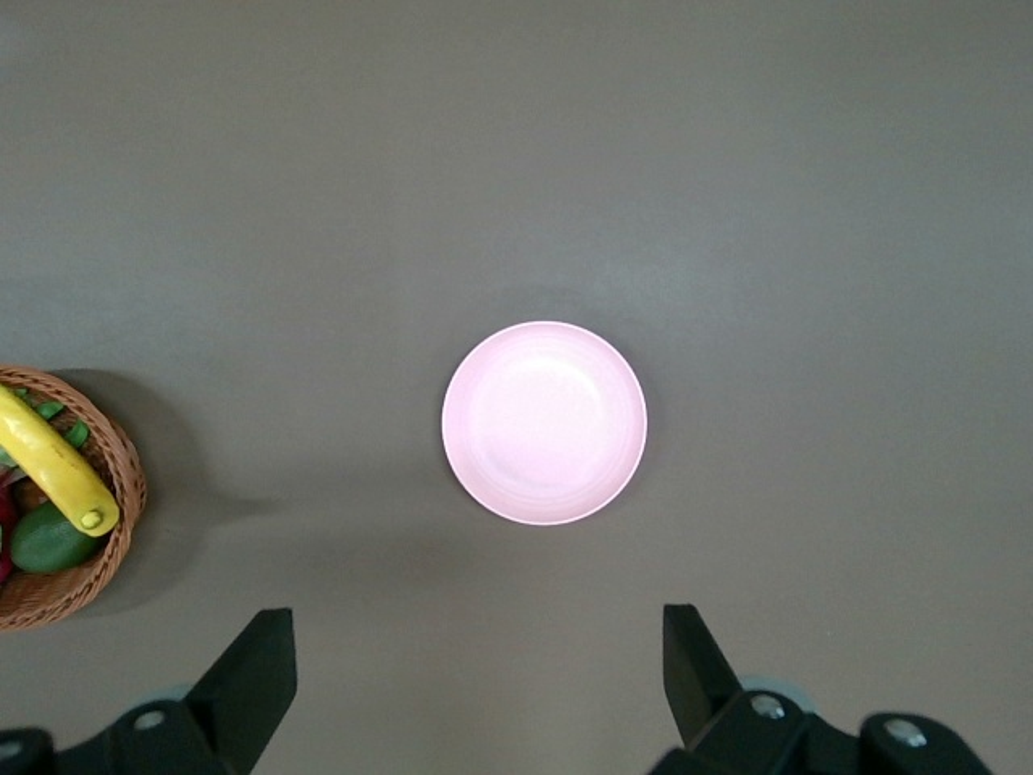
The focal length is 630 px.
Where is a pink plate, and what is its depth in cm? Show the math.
Location: (543, 418)
Edges: (443, 423), (646, 423)
Size in pixels = 646 - 443 = 203 px
Real size ≈ 19.6 cm
Depth = focal length * real size / size in pixels = 630 * 19.6 / 203 = 60.8 cm
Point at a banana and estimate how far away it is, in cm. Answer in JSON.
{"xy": [44, 456], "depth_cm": 53.1}
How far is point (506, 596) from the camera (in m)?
0.633
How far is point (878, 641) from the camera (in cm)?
63.5
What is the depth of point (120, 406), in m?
0.622
